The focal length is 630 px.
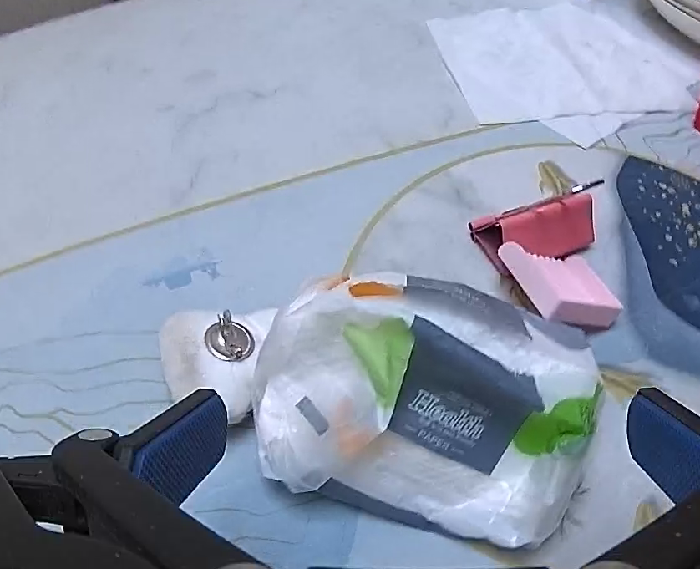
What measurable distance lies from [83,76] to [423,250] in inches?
11.50

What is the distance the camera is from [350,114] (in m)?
0.361

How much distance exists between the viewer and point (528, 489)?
0.589ft

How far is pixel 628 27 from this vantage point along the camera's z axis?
445 mm

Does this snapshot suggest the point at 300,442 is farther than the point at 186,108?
No

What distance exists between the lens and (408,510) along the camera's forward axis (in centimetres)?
19.7

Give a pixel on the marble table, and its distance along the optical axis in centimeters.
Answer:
(100, 124), 36.6 centimeters

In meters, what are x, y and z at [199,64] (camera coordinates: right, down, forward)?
(-0.108, -0.150, 0.408)

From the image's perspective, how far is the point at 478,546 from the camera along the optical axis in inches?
7.65

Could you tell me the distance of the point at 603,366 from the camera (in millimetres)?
240

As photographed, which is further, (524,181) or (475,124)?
(475,124)

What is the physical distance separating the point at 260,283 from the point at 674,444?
199mm

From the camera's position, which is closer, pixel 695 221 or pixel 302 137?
pixel 695 221

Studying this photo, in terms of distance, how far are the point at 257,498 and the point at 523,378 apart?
0.329ft

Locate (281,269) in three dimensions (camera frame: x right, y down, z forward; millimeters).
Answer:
(-31, -7, 282)

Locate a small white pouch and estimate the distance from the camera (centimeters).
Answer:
(209, 357), 21.6 centimeters

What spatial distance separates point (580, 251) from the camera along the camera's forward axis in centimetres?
28.4

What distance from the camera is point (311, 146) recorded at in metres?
0.340

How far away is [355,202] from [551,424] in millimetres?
167
